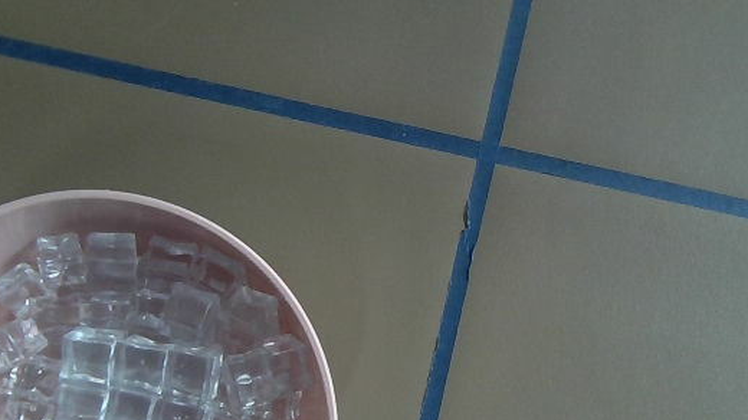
**Let me know whether the ice at <61, 258> exceeds 0.9 centimetres in width. (Y/N)**
Y

**I want to know how far the ice at <61, 258> is from the camera. No need to be exact.**
31 centimetres

